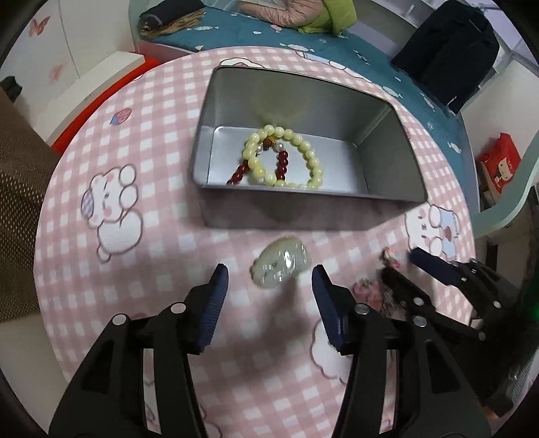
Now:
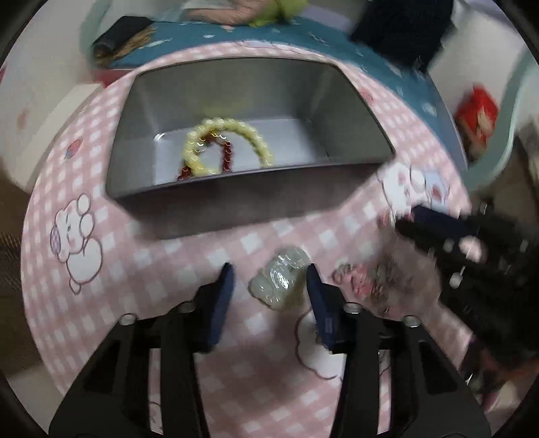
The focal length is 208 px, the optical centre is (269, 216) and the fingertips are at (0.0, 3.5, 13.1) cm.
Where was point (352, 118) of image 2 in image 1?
[396, 156]
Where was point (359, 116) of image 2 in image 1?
[402, 156]
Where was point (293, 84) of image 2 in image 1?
[350, 111]
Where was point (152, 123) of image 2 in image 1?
[216, 116]
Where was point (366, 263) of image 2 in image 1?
[380, 282]
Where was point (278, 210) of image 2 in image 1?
[319, 223]
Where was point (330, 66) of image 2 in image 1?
[387, 104]
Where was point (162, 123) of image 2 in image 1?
[224, 117]
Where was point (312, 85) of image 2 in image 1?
[366, 116]
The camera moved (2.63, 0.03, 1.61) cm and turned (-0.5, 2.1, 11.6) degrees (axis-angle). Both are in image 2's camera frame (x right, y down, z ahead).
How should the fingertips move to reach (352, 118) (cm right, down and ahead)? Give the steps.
Match in image 1: (396, 156)
Lens distortion: too large to triangulate
Estimated depth ≈ 12.0 cm
Right of the camera ≈ 5.6 cm
Down from the camera ≈ -6.6 cm
Offset = (right, down, depth) − fingertips = (5.6, -6.6, 12.0) − (0.0, 3.5, 13.1) = (5.6, -10.1, -1.1) cm
Is that point where the fingertips would close? no
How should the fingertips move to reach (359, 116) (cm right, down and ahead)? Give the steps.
Match in image 1: (402, 156)
Lens distortion: too large to triangulate
Estimated depth ≈ 11.3 cm
Right of the camera ≈ 5.8 cm
Down from the camera ≈ -6.4 cm
Offset = (right, down, depth) − fingertips = (5.8, -6.4, 11.3) − (0.0, 3.5, 13.1) = (5.8, -9.9, -1.8) cm
Is that point where the fingertips would close? no
